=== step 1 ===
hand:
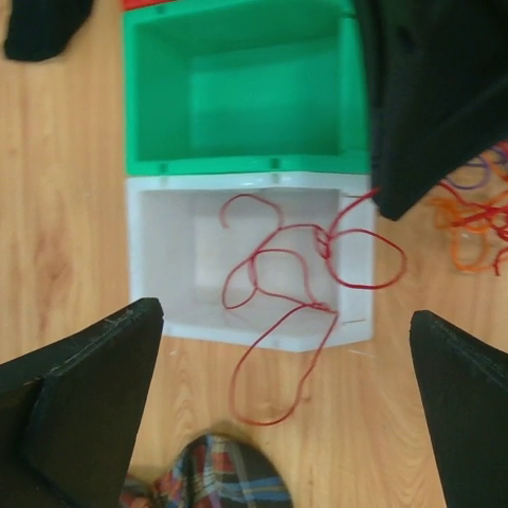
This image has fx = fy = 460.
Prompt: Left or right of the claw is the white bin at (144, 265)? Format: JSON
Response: {"value": "left"}

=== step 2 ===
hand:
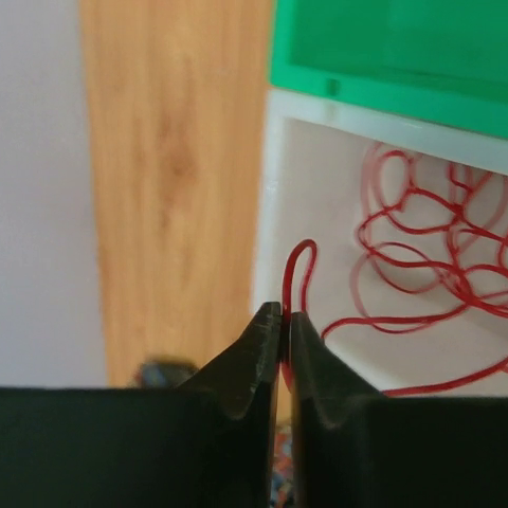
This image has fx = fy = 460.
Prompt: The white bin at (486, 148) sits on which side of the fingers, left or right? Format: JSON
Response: {"value": "right"}

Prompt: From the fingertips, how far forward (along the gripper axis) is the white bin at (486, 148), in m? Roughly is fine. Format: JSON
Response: {"value_m": 0.04}

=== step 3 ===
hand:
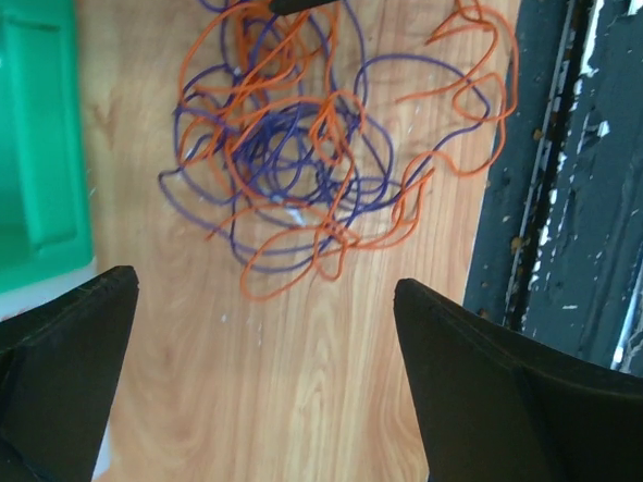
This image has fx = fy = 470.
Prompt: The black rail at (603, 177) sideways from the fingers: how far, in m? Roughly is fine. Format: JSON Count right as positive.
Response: {"right_m": 0.19}

